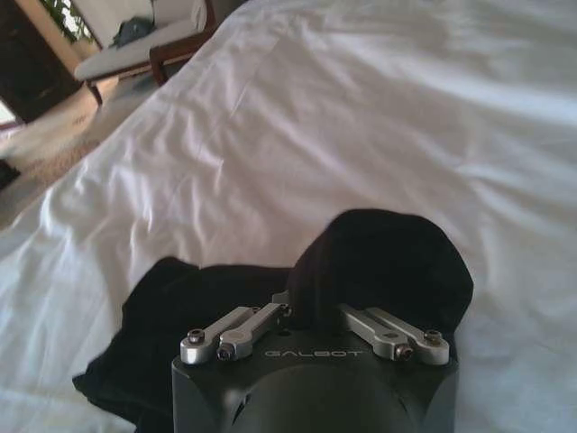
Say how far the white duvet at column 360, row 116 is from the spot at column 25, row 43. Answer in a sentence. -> The distance from the white duvet at column 360, row 116 to the spot at column 25, row 43 is 4.976 meters.
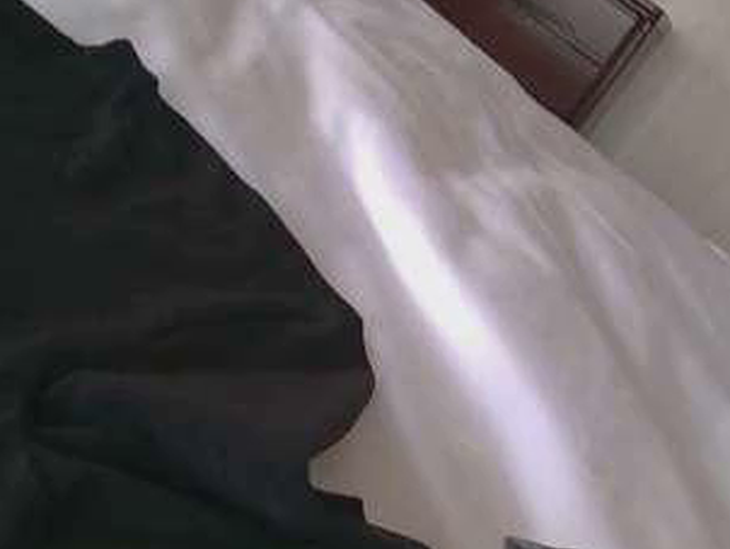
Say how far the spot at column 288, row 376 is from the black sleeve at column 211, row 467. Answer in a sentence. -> The distance from the spot at column 288, row 376 to the black sleeve at column 211, row 467 is 0.092 meters.
